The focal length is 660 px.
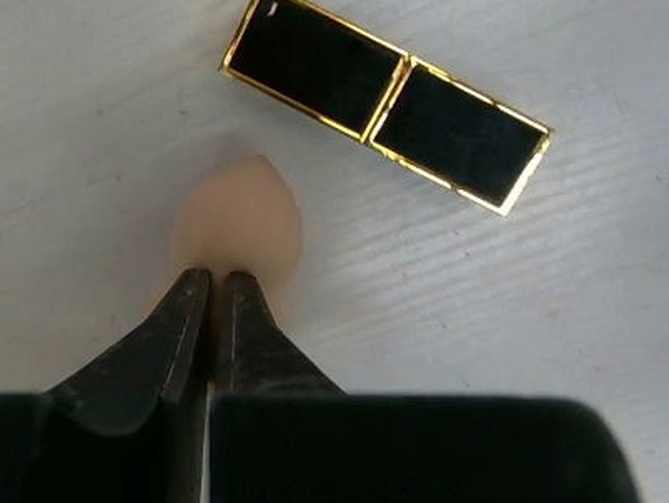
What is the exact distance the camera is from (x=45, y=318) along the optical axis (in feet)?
0.59

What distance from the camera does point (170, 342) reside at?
0.10m

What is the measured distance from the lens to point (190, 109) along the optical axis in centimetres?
16.6

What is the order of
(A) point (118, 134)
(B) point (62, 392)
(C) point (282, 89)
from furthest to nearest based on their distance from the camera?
(A) point (118, 134) → (C) point (282, 89) → (B) point (62, 392)

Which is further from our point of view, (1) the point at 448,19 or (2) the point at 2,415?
(1) the point at 448,19

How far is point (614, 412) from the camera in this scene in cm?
19.8

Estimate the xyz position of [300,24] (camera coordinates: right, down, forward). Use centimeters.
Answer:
(-0.7, -5.0, 14.2)

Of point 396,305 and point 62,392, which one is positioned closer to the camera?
point 62,392

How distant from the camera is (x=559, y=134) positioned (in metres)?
0.17

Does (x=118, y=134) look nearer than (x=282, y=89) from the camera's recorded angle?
No

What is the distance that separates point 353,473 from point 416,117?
12.5 centimetres

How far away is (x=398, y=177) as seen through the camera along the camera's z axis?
0.574ft

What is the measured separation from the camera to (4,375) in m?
0.18

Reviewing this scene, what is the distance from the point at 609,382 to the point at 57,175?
6.43 inches

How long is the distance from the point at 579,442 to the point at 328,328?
0.15 m

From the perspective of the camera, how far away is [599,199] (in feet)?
0.59

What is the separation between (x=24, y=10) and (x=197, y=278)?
8.7 centimetres

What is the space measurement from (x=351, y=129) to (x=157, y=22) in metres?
0.06

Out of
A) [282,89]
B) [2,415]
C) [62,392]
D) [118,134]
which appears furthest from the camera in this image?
[118,134]

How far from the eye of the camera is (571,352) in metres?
0.19

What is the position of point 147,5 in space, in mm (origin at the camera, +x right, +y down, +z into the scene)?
(-47, -62, 158)

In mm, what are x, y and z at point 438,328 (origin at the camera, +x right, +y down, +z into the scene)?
(28, 21, 188)
